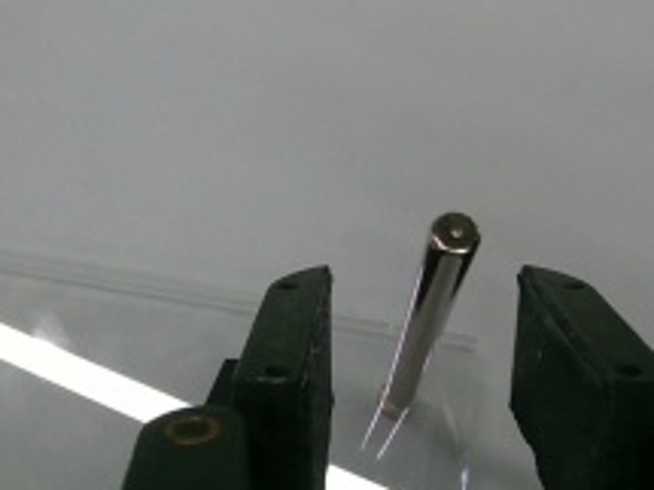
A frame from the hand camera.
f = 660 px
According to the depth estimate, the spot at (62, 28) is 180 millimetres from the camera.
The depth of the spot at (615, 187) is 160 millimetres.
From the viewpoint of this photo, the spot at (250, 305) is 145 millimetres away.
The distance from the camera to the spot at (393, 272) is 148 millimetres.
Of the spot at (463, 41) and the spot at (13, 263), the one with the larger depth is the spot at (463, 41).
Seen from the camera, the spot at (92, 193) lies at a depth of 157 millimetres.
